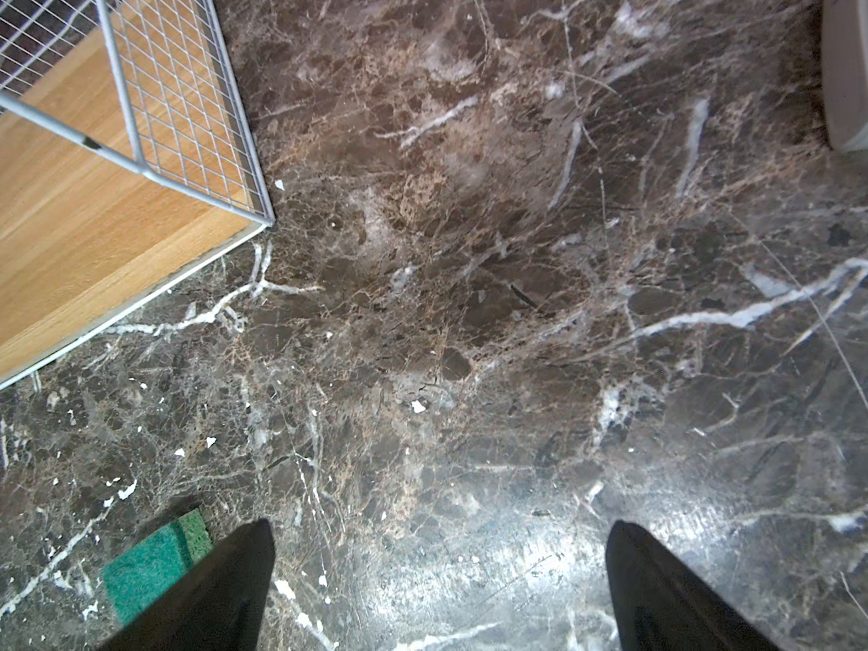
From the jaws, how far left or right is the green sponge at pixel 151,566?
Left: 18.1cm.
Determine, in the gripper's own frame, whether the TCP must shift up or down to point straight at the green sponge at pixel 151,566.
Down.
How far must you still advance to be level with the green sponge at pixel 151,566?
About 8.4cm.
